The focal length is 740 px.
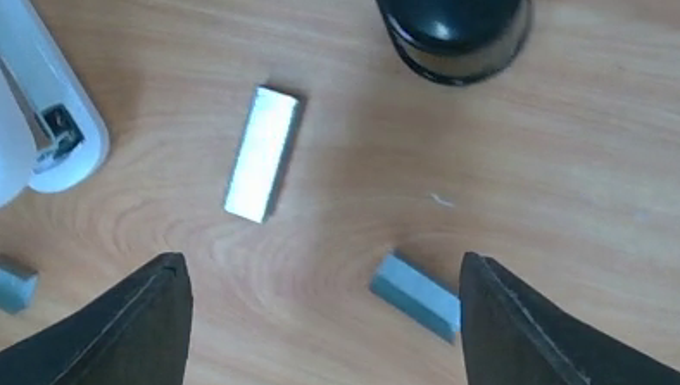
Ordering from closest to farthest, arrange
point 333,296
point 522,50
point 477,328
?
point 477,328 → point 522,50 → point 333,296

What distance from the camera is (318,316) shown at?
0.713 feet

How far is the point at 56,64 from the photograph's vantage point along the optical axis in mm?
205

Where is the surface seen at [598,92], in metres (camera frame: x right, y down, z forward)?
(0.067, -0.026, 0.194)

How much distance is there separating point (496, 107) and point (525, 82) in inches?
0.40

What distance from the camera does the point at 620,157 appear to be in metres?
0.196

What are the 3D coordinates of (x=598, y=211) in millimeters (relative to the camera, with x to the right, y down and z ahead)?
(69, 5, 200)

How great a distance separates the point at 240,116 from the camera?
20.9 centimetres

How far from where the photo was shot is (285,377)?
223 millimetres

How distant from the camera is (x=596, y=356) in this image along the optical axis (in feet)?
0.301

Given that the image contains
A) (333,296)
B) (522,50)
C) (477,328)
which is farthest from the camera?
(333,296)

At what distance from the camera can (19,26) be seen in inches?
7.97

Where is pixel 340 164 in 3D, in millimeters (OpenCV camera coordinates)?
(0, -8, 207)

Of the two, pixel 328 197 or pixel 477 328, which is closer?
pixel 477 328

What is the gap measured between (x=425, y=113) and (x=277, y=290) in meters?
0.067

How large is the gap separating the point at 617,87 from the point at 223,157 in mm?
108

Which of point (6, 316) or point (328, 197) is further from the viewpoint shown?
point (6, 316)

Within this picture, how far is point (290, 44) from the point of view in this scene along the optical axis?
20.3cm

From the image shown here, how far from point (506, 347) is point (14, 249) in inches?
6.82

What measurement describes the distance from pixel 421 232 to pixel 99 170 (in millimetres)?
96

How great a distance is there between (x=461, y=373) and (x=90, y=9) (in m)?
0.149

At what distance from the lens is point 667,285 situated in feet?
0.660

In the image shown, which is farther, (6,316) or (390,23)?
(6,316)
